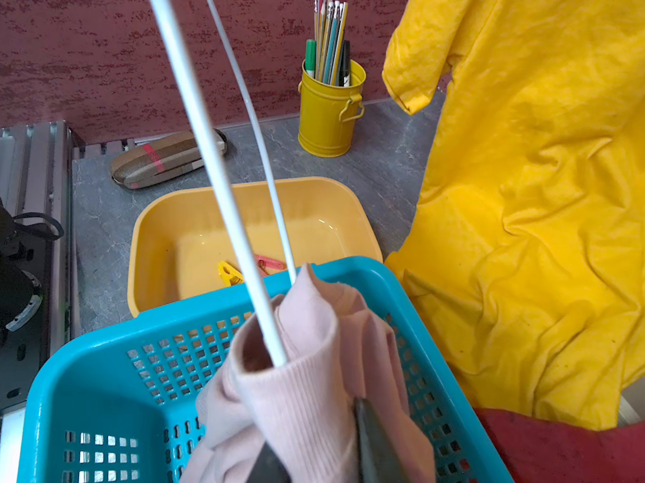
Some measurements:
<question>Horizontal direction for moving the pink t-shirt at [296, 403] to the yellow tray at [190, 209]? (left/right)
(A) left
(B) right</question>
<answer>(A)</answer>
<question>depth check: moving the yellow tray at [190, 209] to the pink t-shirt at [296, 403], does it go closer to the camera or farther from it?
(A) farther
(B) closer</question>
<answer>(B)</answer>
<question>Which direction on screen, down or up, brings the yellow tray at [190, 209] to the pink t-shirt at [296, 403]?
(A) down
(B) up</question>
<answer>(A)</answer>
